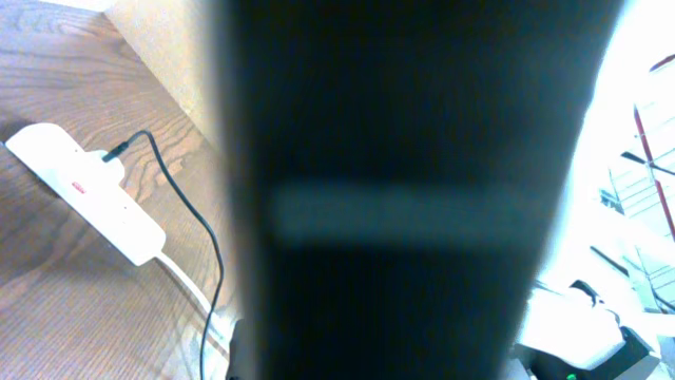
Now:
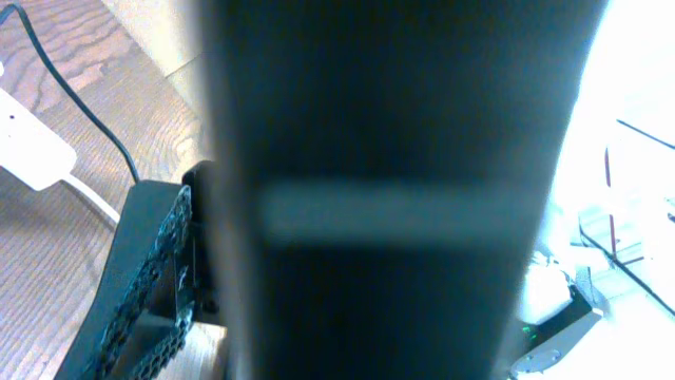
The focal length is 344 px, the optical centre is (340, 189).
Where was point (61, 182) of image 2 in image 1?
[155, 259]
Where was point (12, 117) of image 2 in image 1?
[125, 208]
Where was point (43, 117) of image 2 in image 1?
[143, 206]
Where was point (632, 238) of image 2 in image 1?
out of view
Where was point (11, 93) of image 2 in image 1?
[123, 188]
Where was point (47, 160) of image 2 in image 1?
[146, 240]
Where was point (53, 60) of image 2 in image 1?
[149, 160]
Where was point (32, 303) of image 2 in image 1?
[131, 361]
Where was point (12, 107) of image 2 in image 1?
[125, 199]
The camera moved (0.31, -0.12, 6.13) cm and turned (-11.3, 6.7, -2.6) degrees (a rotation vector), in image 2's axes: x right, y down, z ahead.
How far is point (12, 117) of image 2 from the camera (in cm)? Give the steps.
Match in image 1: (125, 208)
Lens distortion: small
With the camera's turn undone = (125, 208) rotated by (11.3, -6.7, 2.6) degrees = (62, 127)
Shift in x = 62 - 12 = 50 px
Pixels from centre = 62 - 340 = -278 px
Depth = (focal length * move right - pixels from centre * move ahead) / shift = (344 * 0.31 - (-278) * 6.13) / 50 = (106.64 - (-1704.14)) / 50 = 1810.78 / 50 = 36.2 cm
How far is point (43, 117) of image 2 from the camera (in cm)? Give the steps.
Match in image 1: (143, 206)
Lens distortion: small
With the camera's turn undone = (143, 206) rotated by (11.3, -6.7, 2.6) degrees = (83, 125)
Shift in x = 83 - 43 = 40 px
Pixels from centre = 83 - 340 = -257 px
Depth = (focal length * move right - pixels from centre * move ahead) / shift = (344 * 0.31 - (-257) * 6.13) / 40 = (106.64 - (-1575.41)) / 40 = 1682.05 / 40 = 42.1 cm
